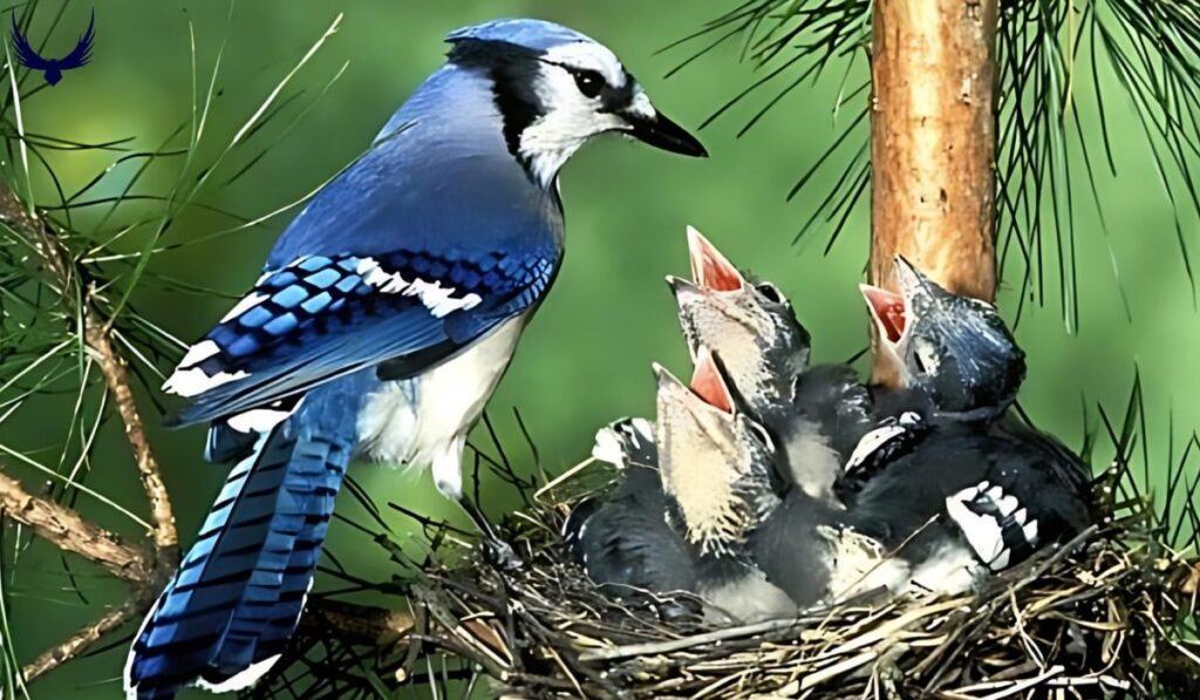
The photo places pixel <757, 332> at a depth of 0.703 m.
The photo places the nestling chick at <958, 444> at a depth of 0.670 m.
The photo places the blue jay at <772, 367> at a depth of 0.703 m.
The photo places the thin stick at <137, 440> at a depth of 0.626 m.
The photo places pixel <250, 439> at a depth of 0.649 m.
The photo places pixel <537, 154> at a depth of 0.708 m.
